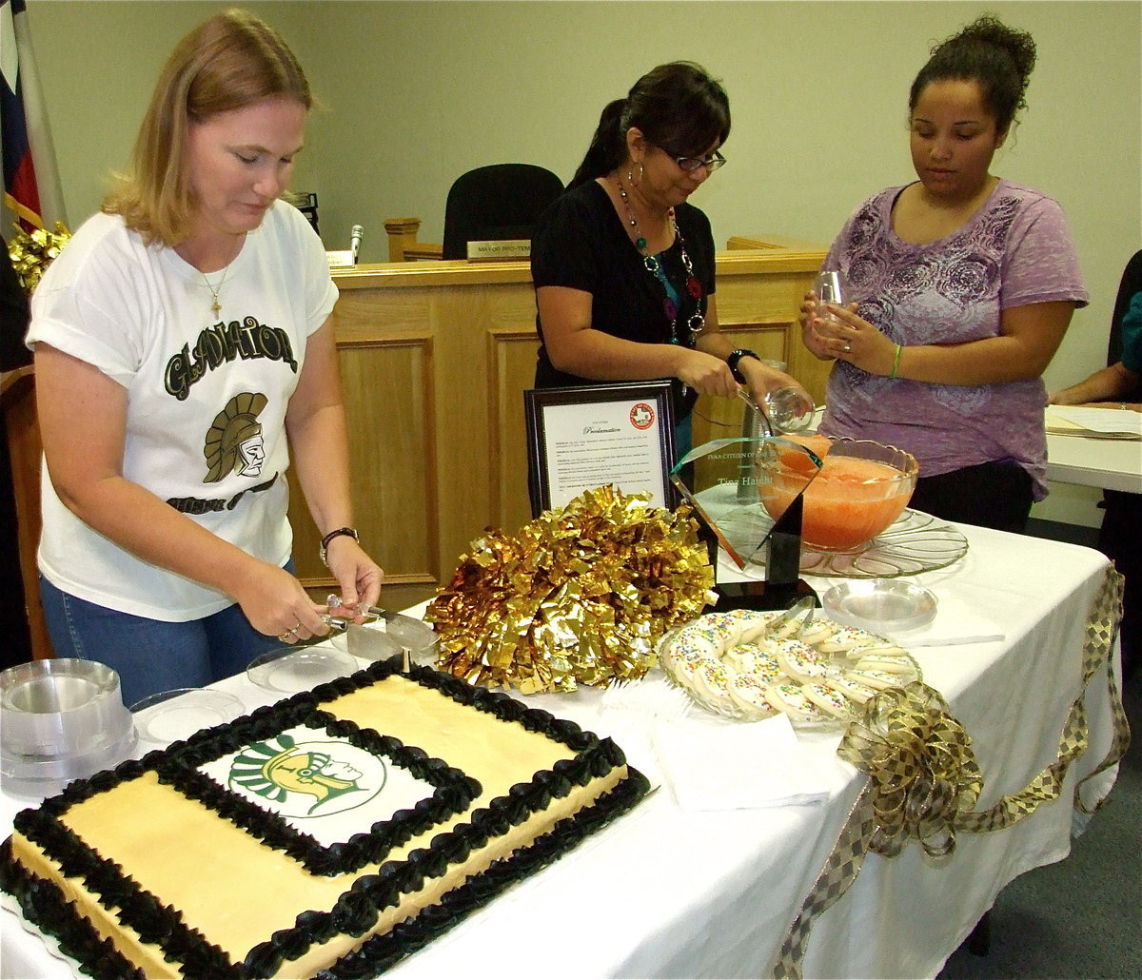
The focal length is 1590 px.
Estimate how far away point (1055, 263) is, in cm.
262.6
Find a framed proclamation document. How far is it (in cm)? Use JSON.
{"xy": [600, 441], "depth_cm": 224.0}
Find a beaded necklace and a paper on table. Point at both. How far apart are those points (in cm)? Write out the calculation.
Beaded necklace: at (660, 274), depth ~ 292.4 cm
Paper on table: at (741, 765), depth ~ 176.0 cm
Gap across the image ~ 70.4 cm
Depth gap = 292.4 - 176.0 = 116.4 cm
Total distance = sqrt(gap across the image**2 + depth gap**2) = sqrt(70.4**2 + 116.4**2) = 136.0 cm
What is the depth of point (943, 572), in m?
2.367
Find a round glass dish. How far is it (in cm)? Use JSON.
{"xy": [183, 713], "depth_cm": 186.6}
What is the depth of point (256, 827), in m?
1.558
